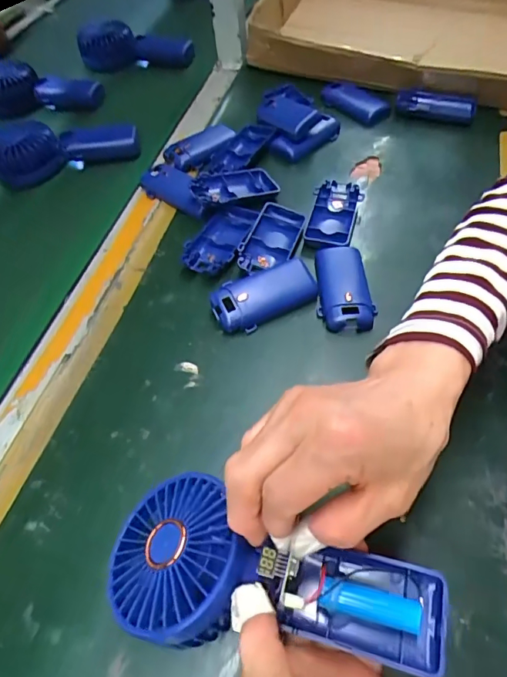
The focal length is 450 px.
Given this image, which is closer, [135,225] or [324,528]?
[324,528]

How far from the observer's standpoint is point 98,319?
0.408 m

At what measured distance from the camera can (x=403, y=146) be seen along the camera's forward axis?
0.548 m

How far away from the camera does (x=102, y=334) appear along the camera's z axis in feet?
1.308

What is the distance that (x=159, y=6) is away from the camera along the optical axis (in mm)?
1001

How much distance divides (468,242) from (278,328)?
6.71 inches

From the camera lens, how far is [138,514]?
0.277 m

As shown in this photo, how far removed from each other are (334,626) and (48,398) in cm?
26.8

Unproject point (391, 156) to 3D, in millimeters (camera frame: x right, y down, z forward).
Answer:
(163, -215, 537)

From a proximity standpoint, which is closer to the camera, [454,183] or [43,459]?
[43,459]

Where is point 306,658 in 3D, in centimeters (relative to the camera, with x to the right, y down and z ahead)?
(2.5, 15.2, 21.6)

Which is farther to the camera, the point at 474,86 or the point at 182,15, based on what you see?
the point at 182,15

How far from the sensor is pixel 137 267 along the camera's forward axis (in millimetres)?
453

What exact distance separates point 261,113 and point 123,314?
34.7 cm

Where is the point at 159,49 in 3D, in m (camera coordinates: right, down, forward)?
(-0.153, -0.471, 0.741)

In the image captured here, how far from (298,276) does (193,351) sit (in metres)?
0.117

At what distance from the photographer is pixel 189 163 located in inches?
21.18

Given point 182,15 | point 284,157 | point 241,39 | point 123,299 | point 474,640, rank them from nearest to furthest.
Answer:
point 474,640
point 123,299
point 284,157
point 241,39
point 182,15

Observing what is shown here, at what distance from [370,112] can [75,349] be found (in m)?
0.474

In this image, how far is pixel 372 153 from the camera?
1.786ft

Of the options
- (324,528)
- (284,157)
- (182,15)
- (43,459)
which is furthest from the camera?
(182,15)

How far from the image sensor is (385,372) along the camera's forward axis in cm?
24.2

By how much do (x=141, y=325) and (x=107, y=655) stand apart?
0.243m
